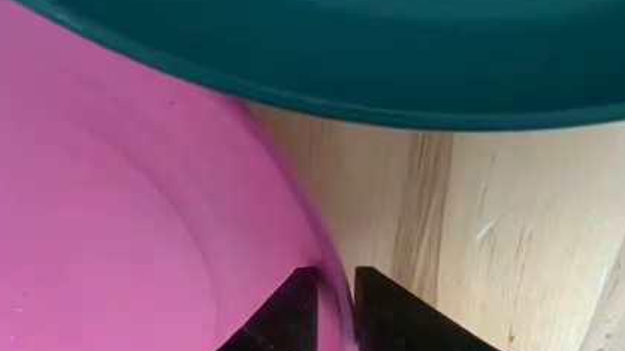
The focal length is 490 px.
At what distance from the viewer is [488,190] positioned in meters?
0.11

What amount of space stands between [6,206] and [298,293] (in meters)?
0.08

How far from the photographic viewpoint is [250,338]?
6.9 centimetres

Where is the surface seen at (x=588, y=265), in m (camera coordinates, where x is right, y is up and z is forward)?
(0.066, -0.022, 0.118)

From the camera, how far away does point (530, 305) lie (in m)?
0.12

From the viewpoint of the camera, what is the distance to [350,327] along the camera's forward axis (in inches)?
4.58

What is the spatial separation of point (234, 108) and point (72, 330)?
0.08 meters

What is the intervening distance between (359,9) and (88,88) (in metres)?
0.06

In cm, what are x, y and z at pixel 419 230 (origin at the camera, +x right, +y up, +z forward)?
(2.5, -1.3, 11.4)

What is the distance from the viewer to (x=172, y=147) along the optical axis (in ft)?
0.35

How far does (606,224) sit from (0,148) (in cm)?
14.0

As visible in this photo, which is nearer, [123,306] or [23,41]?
[23,41]

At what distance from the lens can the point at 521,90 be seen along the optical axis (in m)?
0.08

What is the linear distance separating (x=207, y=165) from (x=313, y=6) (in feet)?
0.14

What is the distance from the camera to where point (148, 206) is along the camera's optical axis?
114 mm

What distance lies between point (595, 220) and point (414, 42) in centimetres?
6.2

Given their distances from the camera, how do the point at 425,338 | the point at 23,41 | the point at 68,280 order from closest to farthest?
the point at 425,338 < the point at 23,41 < the point at 68,280

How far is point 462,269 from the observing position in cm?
11.9

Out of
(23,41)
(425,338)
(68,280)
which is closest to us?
(425,338)

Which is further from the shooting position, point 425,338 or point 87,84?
point 87,84

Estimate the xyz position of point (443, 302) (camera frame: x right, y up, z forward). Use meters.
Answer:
(0.034, -0.033, 0.124)

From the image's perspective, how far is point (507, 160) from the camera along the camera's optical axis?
10.5cm

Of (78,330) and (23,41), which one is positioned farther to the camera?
(78,330)
